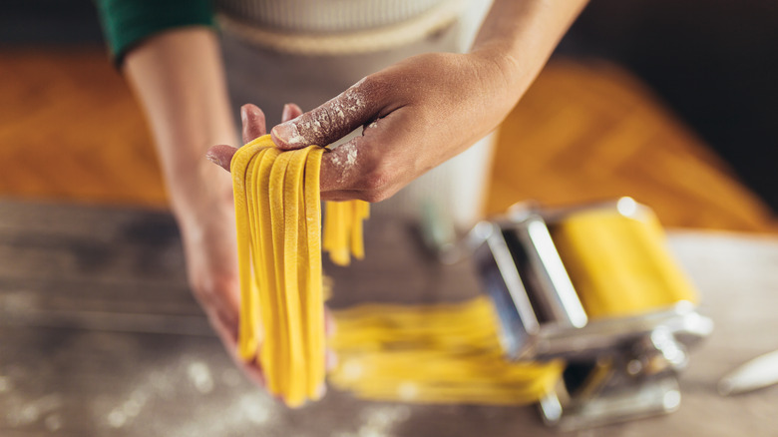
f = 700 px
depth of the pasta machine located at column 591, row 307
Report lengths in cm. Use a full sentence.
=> The pasta machine located at column 591, row 307 appears at a camera distance of 46.2 cm.
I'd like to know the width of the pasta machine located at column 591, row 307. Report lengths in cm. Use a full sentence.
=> Side to side, the width of the pasta machine located at column 591, row 307 is about 18.0 cm.
